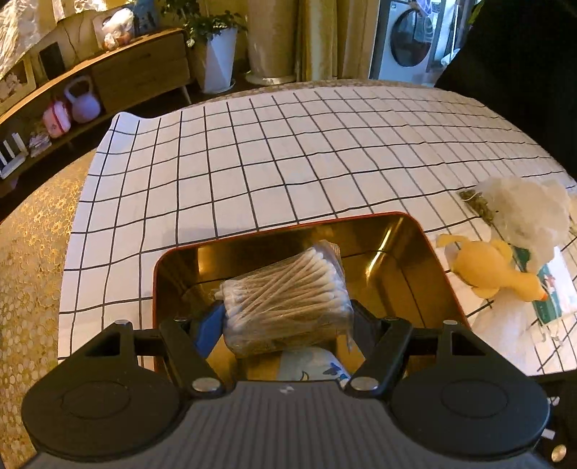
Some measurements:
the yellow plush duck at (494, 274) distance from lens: 18.5 cm
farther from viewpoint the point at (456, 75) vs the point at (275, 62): the point at (275, 62)
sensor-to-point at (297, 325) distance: 12.7 cm
